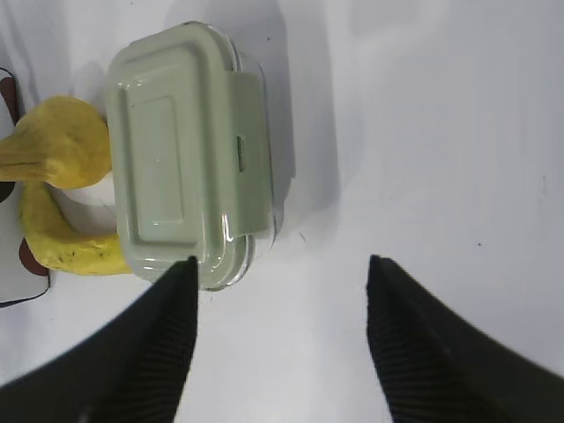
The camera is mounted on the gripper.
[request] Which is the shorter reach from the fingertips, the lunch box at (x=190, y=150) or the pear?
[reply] the lunch box
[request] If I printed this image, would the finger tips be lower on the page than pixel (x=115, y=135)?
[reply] yes
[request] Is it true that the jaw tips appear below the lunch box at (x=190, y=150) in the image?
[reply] yes
